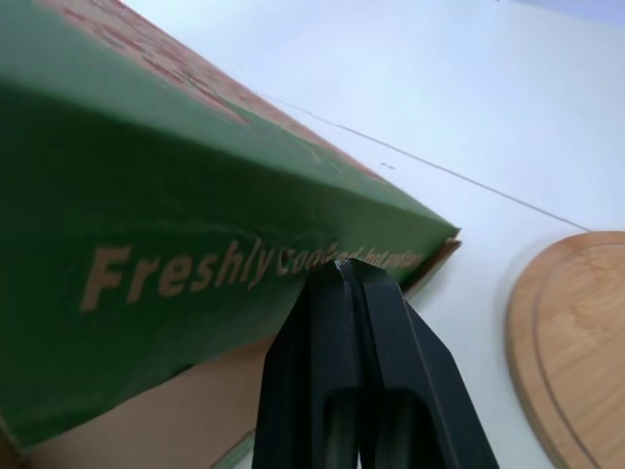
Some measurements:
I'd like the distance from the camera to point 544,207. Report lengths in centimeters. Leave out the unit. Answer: 29.4
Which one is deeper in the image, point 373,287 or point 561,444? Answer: point 561,444
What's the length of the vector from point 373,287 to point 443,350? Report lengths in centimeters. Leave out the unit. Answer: 1.8
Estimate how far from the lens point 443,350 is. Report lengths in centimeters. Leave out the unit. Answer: 6.7
